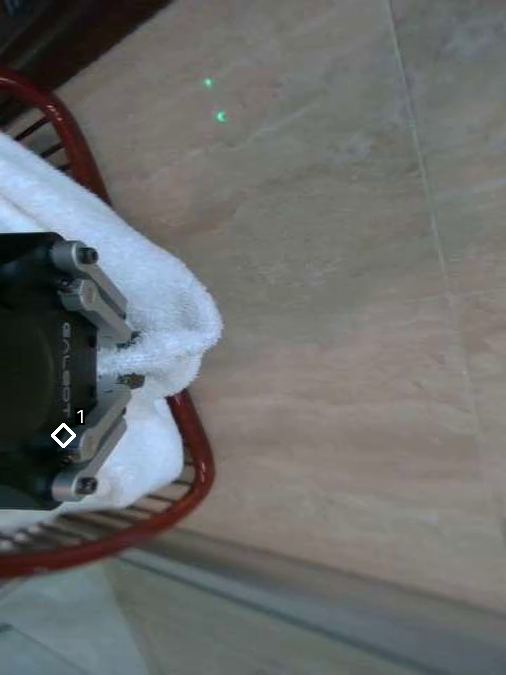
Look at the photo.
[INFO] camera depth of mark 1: 12.8 centimetres.
